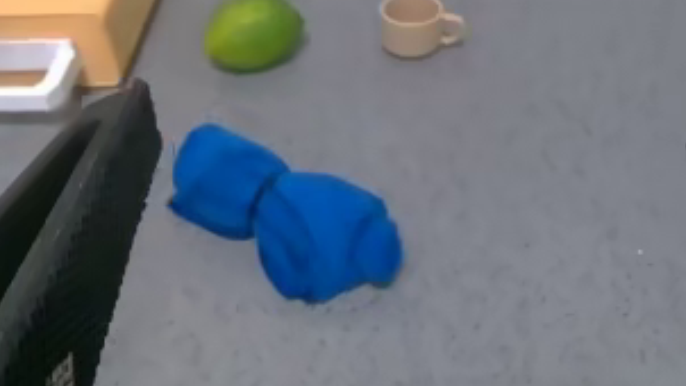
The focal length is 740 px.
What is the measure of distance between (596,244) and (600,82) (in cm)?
17.9

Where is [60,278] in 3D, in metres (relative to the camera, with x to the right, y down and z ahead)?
(-0.033, 0.010, 0.088)

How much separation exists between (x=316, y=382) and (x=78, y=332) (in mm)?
360

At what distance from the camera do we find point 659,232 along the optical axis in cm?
49.9

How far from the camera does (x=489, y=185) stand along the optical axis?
539 mm

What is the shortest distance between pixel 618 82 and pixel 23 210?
592 mm

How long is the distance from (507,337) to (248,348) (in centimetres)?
15.8

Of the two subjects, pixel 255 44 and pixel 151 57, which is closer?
pixel 255 44

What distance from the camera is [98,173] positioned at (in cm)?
9.9

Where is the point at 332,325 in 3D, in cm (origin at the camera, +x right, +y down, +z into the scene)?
(-0.6, 8.2, 46.7)

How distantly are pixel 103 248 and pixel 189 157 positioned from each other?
1.371ft

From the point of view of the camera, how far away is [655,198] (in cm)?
52.0

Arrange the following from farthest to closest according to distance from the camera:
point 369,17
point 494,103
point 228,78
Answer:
point 369,17
point 228,78
point 494,103

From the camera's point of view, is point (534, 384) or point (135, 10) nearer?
point (534, 384)

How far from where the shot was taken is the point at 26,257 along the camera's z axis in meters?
0.087

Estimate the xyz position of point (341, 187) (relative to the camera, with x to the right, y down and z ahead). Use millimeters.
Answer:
(0, -4, 476)

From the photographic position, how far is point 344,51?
2.173ft

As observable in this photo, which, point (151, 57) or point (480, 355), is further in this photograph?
point (151, 57)

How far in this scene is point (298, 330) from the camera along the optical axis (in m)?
0.466

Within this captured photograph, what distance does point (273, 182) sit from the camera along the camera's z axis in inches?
19.45

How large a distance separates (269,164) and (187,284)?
0.096m

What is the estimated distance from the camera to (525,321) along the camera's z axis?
0.458 meters

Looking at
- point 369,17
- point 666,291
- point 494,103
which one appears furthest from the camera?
point 369,17
